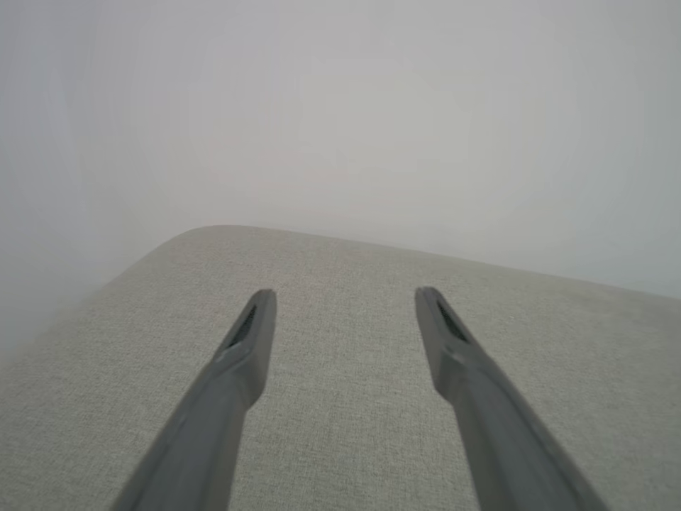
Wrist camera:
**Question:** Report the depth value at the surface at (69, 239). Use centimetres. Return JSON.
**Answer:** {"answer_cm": 70.1}

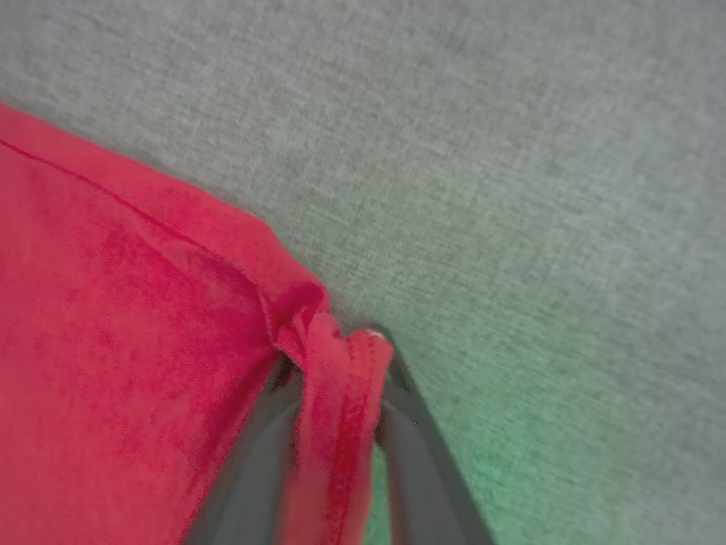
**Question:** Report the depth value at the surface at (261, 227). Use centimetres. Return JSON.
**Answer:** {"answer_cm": 8.4}

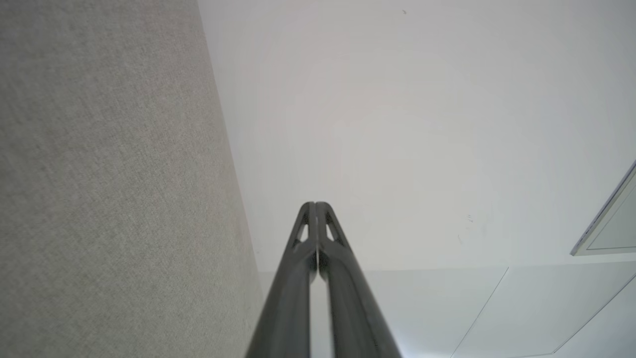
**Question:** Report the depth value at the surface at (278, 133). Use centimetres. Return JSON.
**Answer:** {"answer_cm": 56.9}

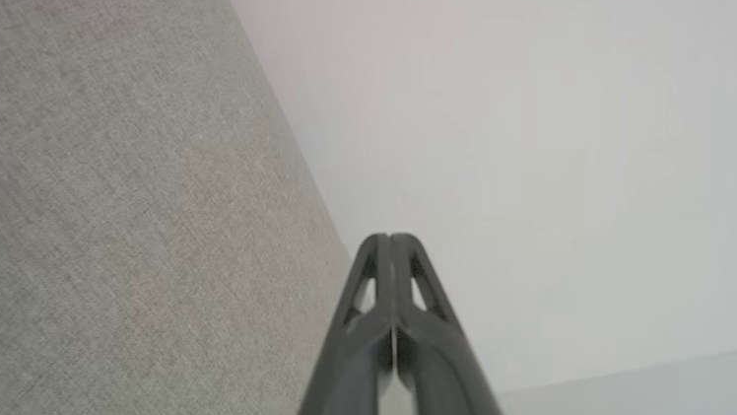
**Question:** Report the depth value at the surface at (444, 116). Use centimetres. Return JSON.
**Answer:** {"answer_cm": 58.5}

